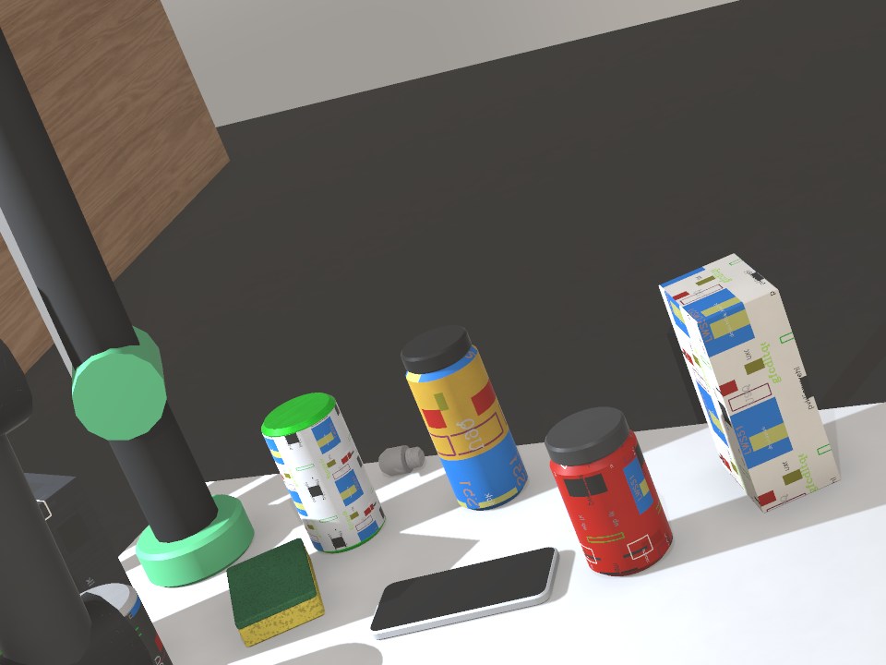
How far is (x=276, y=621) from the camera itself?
147.7 cm

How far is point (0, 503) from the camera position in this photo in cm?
115.2

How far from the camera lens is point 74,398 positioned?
155.7 cm

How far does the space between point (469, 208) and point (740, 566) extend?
3750 millimetres

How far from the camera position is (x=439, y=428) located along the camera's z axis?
1.516 metres

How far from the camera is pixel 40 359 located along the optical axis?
5.225m

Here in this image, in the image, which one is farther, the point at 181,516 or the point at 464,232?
the point at 464,232

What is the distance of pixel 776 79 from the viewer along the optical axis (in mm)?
5066

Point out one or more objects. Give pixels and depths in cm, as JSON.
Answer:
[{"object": "sponge", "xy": [274, 592], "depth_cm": 149.7}, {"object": "plug", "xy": [401, 460], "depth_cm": 165.1}]

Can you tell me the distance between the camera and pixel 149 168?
5992mm

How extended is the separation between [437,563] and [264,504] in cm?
27.7

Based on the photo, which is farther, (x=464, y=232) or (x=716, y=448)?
(x=464, y=232)

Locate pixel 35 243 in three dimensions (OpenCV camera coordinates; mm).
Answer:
(-329, -72, 1527)

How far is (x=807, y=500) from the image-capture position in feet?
4.504

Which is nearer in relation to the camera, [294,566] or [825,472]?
[825,472]

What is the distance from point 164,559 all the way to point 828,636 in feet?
2.067

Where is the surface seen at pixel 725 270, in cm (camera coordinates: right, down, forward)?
(20.8, -4.6, 138.9)

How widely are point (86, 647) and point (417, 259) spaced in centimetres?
363.1
